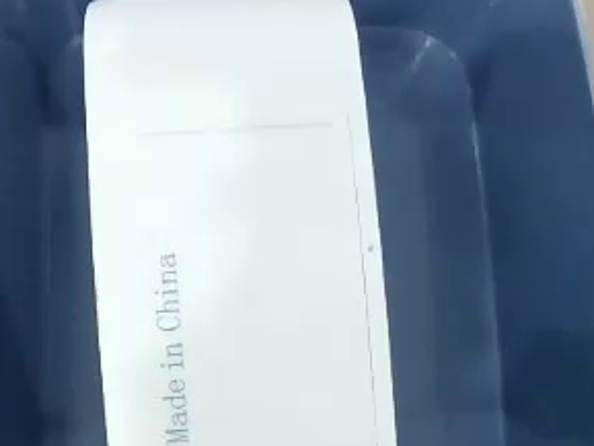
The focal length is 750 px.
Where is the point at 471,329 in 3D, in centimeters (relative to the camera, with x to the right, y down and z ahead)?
(7.3, 4.3, 30.3)

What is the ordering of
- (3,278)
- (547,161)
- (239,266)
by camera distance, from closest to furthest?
(239,266) < (3,278) < (547,161)

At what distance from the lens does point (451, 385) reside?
11.63 inches

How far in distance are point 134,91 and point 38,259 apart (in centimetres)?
17.4

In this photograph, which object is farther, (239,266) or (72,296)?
(72,296)

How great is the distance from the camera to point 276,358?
0.119 m

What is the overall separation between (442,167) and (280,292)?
8.41 inches

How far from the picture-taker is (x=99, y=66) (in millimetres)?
126

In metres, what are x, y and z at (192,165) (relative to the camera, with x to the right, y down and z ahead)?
(-0.017, -0.010, 0.123)

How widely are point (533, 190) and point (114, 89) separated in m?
0.198

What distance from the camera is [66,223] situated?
28.9 cm

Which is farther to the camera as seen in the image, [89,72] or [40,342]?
[40,342]

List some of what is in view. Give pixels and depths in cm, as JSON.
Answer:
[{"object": "clock", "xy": [249, 430], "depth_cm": 11.6}]

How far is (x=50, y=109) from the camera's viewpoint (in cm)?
30.0

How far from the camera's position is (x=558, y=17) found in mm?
260

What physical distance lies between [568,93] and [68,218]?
197mm

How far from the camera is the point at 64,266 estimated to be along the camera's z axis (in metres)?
0.284

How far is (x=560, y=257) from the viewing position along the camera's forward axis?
0.259 m
